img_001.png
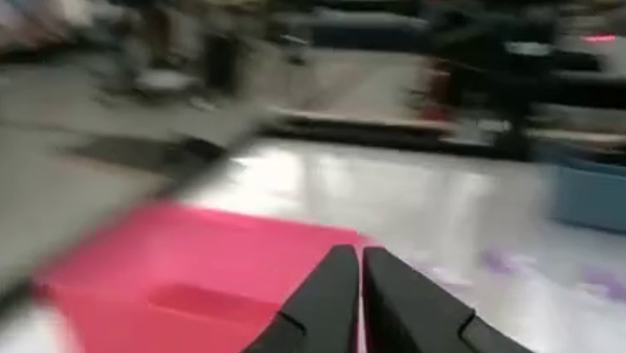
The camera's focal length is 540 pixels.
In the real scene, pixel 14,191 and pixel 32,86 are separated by 200.2 cm, point to point.
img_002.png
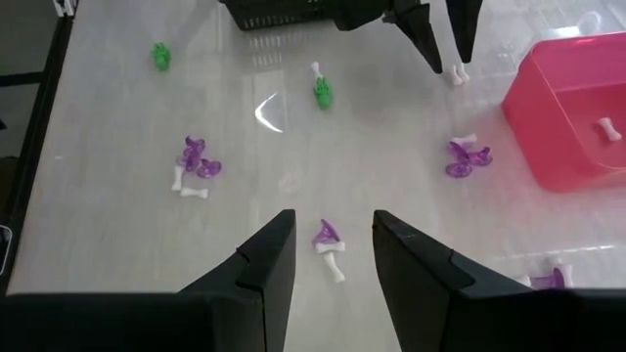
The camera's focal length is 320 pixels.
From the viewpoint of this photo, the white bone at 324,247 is 26.8 cm away.
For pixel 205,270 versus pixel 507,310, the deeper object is pixel 205,270.
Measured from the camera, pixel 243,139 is 32.0 cm away.
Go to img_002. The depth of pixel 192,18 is 40.2 cm.
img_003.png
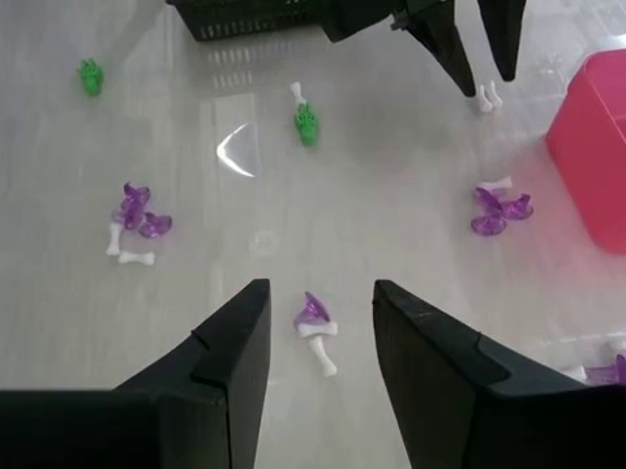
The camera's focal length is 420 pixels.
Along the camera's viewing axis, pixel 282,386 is 25.7 cm out.
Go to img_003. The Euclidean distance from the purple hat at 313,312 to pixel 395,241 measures 7.7 cm.
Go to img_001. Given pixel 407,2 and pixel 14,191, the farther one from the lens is pixel 14,191.
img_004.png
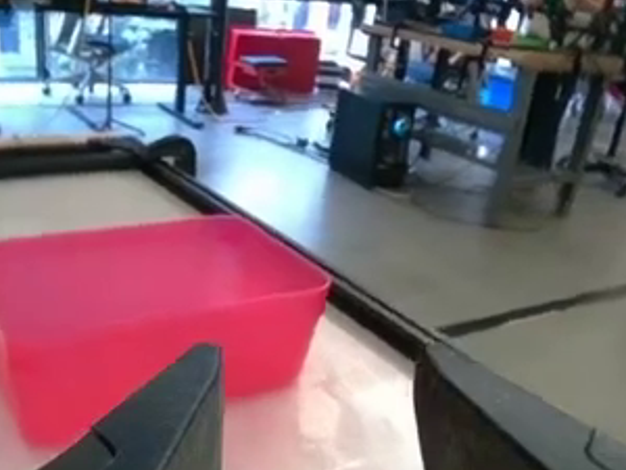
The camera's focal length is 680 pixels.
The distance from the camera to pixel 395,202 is 333.2 cm.
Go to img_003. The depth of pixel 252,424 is 7.9 cm.
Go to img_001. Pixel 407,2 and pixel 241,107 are 303.1 cm apart.
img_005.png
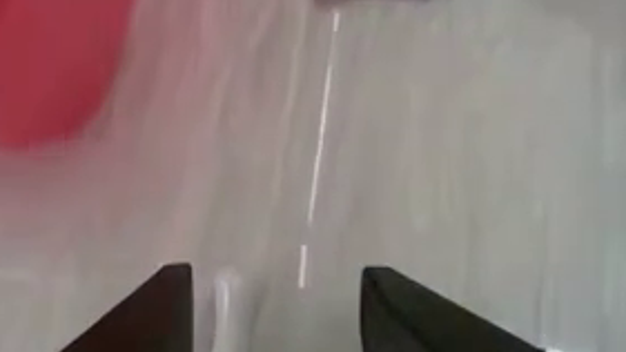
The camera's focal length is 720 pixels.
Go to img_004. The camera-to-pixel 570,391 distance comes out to 195.2 cm.
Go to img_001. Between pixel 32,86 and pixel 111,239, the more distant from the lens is pixel 32,86.
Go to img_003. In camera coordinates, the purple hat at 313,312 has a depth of 27.4 cm.
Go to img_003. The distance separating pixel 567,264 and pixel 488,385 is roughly 27.3 cm.
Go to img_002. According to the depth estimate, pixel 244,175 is 30.3 cm from the camera.
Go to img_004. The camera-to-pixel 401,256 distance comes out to 268.3 cm.
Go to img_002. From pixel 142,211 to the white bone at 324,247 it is 17.0 cm.
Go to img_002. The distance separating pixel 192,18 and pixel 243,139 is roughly 20.0 cm.
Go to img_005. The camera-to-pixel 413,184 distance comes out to 13.8 cm.
